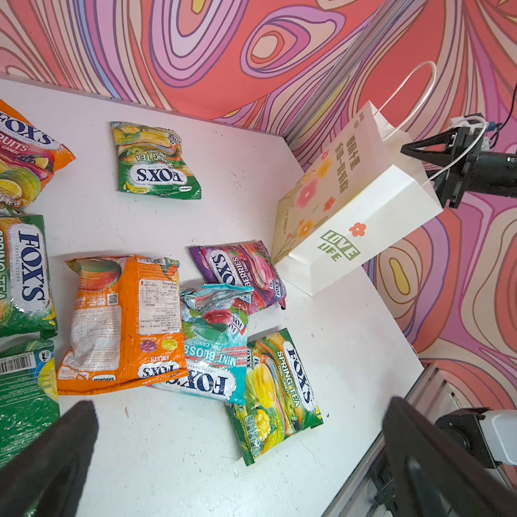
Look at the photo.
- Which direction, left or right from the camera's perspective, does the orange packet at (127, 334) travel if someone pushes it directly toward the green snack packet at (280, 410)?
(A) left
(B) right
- (B)
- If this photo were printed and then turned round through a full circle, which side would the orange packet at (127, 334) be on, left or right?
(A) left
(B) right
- (A)
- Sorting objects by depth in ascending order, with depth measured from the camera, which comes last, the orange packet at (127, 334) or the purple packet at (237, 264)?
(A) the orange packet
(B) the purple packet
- (B)
